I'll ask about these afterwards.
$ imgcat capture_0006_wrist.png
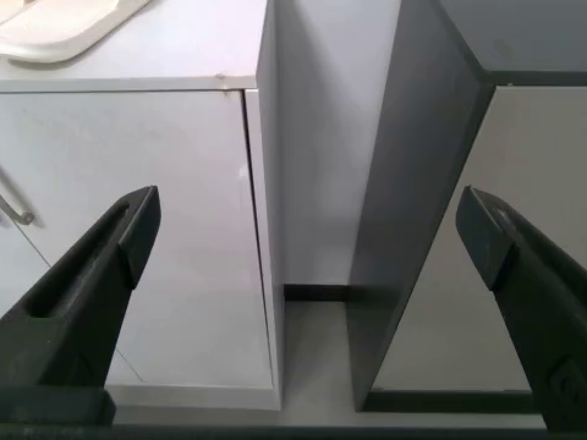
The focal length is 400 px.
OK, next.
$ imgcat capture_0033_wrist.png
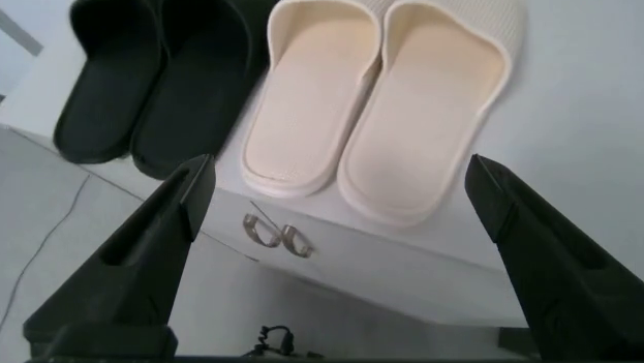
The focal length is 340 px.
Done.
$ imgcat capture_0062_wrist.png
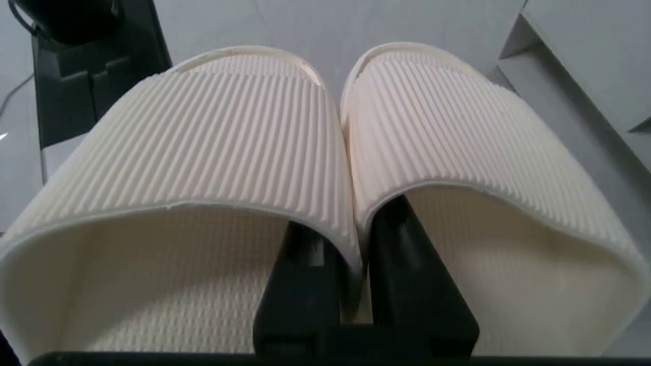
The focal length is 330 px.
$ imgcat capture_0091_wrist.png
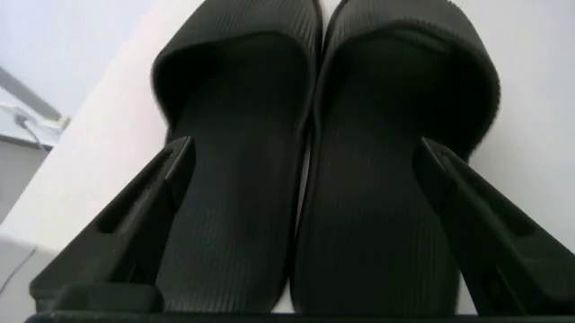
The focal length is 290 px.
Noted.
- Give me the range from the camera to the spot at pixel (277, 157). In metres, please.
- 0.19 m
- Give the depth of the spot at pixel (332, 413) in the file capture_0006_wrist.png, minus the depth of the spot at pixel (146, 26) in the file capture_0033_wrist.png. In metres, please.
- 0.48 m
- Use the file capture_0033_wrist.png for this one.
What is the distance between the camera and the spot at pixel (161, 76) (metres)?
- 0.36 m
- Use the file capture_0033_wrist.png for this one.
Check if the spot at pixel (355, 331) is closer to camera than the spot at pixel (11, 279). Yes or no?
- Yes
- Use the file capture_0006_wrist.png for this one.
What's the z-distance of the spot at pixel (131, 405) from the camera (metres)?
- 0.87 m
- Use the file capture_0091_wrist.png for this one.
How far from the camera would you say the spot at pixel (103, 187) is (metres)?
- 0.22 m
